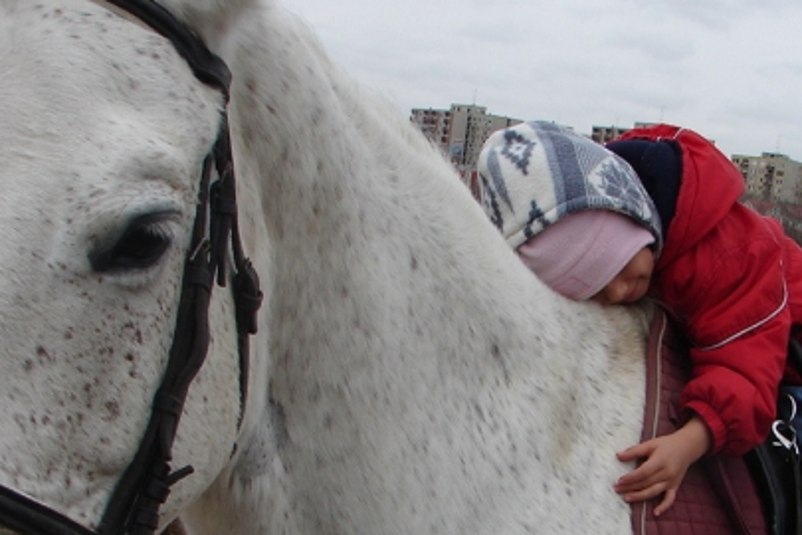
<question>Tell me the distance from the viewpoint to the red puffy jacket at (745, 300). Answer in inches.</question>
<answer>Approximately 57.9 in.</answer>
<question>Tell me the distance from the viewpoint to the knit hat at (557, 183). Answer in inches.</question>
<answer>Approximately 56.6 in.</answer>
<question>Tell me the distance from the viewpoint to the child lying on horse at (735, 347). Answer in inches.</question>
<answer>Approximately 56.9 in.</answer>
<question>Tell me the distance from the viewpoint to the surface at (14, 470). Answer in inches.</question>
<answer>Approximately 38.7 in.</answer>
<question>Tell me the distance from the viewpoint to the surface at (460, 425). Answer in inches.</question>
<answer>Approximately 51.6 in.</answer>
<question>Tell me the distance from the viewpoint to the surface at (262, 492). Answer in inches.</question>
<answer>Approximately 49.1 in.</answer>
